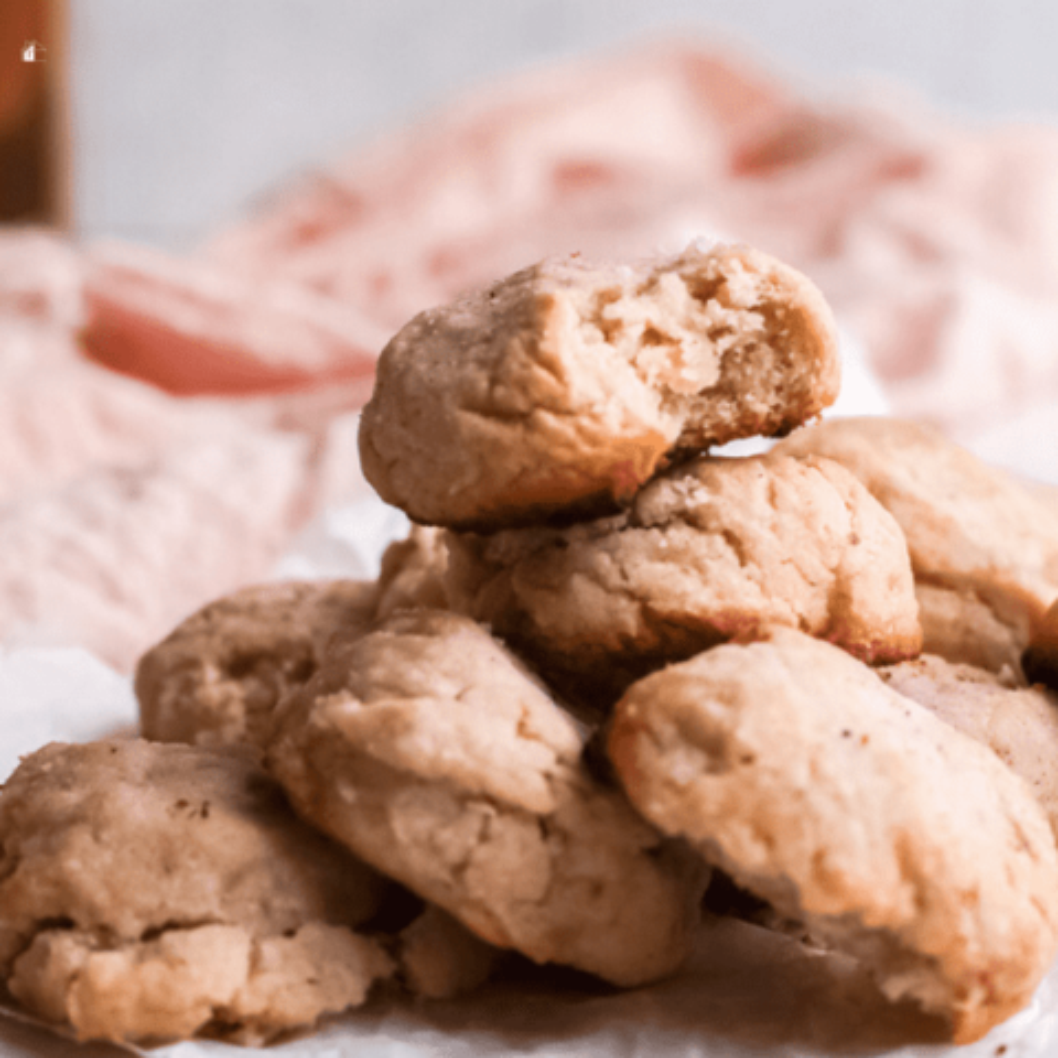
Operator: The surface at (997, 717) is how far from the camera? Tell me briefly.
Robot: Depth: 24.4 centimeters.
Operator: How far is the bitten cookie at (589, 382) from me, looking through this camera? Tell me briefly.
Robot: Roughly 22.3 centimeters.
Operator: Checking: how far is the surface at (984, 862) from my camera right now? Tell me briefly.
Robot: Looks like 21.1 centimeters.
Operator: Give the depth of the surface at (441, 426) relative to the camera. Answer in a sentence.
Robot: It's 22.6 centimeters away.
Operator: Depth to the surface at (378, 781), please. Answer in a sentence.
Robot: The depth is 21.5 centimeters.
